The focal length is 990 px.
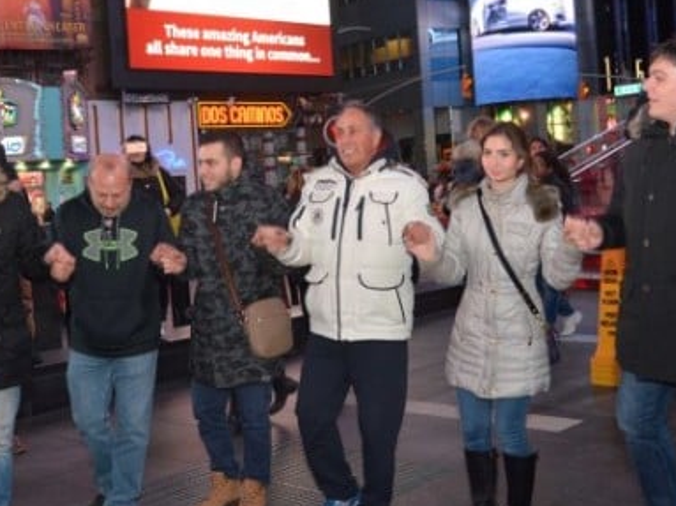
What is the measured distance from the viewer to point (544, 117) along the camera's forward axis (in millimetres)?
55182

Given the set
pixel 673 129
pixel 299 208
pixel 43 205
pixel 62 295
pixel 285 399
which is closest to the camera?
pixel 673 129

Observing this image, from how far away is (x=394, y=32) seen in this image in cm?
5649

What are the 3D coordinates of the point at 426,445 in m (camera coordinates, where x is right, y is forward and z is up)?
(0.57, 6.51, -1.25)

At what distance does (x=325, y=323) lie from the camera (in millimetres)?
4698

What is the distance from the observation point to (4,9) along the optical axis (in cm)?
1975

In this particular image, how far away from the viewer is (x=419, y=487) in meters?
5.63

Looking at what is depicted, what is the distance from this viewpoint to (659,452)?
4.28 meters

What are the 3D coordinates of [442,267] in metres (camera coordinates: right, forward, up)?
(0.48, 4.64, -0.06)

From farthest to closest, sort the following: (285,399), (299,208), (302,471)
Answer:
1. (285,399)
2. (302,471)
3. (299,208)

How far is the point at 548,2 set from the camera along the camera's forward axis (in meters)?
52.7

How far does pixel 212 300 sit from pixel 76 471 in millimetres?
1973

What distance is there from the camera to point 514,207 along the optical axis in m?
4.56

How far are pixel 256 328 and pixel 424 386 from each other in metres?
3.59

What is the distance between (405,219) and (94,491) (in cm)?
275

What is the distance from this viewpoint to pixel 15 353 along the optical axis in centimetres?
470

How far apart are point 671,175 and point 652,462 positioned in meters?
1.23

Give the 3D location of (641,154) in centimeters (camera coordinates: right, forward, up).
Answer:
(125, 419, 41)

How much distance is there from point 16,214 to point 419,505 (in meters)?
2.58

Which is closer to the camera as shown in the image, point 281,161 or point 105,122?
point 105,122

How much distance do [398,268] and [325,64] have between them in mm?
18958

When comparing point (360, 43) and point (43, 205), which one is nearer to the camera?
point (43, 205)
